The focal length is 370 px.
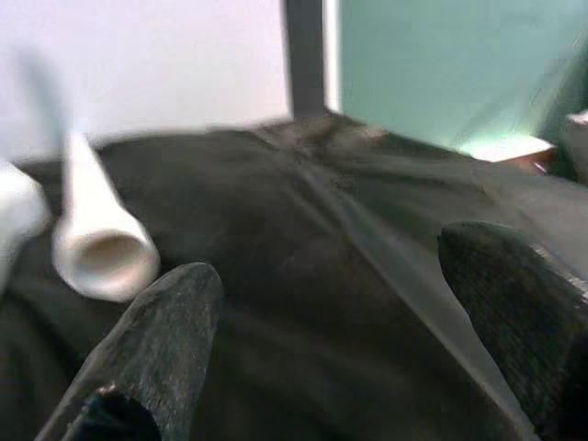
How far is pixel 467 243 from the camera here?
0.291 ft

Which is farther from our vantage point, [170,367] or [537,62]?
[537,62]

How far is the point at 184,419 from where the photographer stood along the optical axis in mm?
69

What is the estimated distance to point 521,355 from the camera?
0.070 meters

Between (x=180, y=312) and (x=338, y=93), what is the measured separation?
678mm

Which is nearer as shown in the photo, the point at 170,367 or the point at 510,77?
the point at 170,367

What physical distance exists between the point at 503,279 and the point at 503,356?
0.050 ft

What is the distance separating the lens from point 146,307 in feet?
0.237

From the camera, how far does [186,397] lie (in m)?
0.071

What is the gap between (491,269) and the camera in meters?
0.078

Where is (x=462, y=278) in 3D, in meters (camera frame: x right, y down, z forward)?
(0.040, 0.015, 0.089)

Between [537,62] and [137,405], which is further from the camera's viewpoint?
[537,62]

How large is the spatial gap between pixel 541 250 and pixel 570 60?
104.0cm

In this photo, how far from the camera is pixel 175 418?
66 millimetres

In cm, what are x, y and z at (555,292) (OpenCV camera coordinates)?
(4.5, 1.3, 6.5)

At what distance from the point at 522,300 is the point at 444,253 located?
0.100 ft

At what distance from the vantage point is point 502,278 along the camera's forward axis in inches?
2.93

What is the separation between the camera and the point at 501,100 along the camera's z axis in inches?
32.99

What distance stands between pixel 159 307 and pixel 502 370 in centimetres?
6.9

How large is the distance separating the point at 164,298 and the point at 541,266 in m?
0.073

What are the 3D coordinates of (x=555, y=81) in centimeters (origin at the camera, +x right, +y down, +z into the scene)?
(60.6, -31.1, 86.1)
